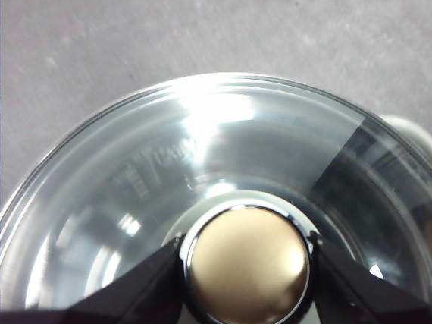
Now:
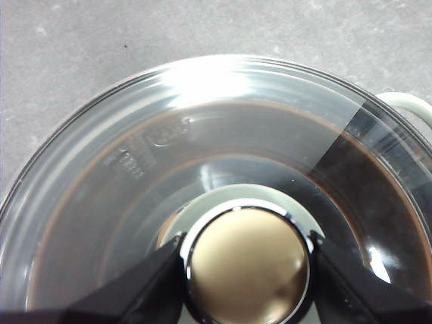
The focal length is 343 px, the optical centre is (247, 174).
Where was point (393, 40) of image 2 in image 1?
[383, 72]
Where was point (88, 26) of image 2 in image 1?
[95, 57]
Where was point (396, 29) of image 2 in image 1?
[384, 63]
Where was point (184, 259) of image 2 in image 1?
moved
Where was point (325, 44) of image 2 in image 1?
[319, 75]
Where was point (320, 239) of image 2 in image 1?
on the gripper
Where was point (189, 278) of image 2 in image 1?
moved
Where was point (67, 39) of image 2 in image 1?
[74, 69]
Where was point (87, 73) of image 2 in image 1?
[93, 100]
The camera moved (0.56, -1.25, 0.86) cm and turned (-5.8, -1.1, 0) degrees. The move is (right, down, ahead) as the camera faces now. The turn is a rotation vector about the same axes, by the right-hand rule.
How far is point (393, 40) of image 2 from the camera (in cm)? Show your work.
In image 1: (383, 72)
Lens distortion: small
With the camera's turn undone = (383, 72) rotated by (5.8, 1.1, 0) degrees = (396, 32)
Shift in y = 32 - 40 = -8 px, too small to triangulate
Estimated depth ≈ 37.4 cm
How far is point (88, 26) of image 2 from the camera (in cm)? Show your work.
In image 1: (95, 57)
Lens distortion: small
With the camera's turn undone = (95, 57) rotated by (5.8, 1.1, 0) degrees = (97, 18)
Shift in x = 97 - 88 = 9 px, too small to triangulate
Estimated depth ≈ 36.1 cm
